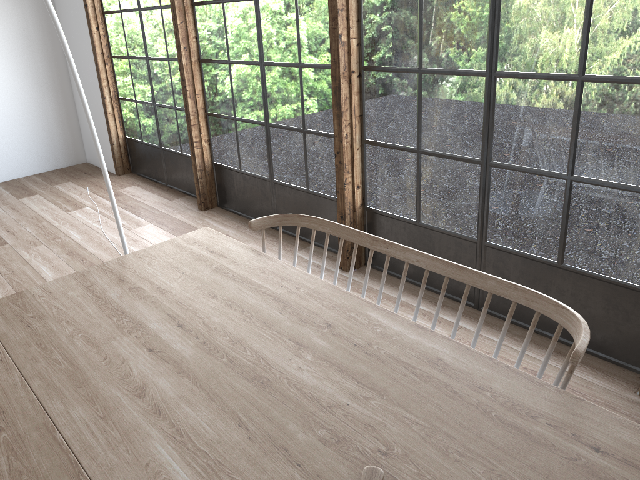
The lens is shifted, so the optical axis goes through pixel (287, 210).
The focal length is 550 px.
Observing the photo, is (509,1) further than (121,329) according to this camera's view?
Yes

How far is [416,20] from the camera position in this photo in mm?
2821

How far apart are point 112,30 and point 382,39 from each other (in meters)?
3.56

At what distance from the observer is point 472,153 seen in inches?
110

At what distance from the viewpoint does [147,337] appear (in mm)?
1646

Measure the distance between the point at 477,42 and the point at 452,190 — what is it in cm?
77

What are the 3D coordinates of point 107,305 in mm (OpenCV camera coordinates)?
(-603, 318, 1848)

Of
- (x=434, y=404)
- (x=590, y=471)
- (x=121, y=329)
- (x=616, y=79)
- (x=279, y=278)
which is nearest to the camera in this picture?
(x=590, y=471)

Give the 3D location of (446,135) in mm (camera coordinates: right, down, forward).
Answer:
(824, -391, 2875)

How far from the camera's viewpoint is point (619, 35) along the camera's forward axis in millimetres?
2139

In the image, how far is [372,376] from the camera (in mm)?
1398

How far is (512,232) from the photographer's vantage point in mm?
2736

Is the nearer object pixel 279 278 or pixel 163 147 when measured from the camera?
pixel 279 278

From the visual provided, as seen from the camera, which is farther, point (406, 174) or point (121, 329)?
point (406, 174)

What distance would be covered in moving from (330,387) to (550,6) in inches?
73.7

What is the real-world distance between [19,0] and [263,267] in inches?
215

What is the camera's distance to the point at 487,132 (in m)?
2.69

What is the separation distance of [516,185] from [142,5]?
3.78 meters

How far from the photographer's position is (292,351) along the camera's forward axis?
152cm

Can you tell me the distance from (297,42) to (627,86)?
1.97 metres

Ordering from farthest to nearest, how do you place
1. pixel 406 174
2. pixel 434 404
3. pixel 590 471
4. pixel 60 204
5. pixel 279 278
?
pixel 60 204 → pixel 406 174 → pixel 279 278 → pixel 434 404 → pixel 590 471

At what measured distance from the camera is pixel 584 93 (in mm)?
2296

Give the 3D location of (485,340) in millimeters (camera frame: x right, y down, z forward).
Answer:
(991, 653, 2762)
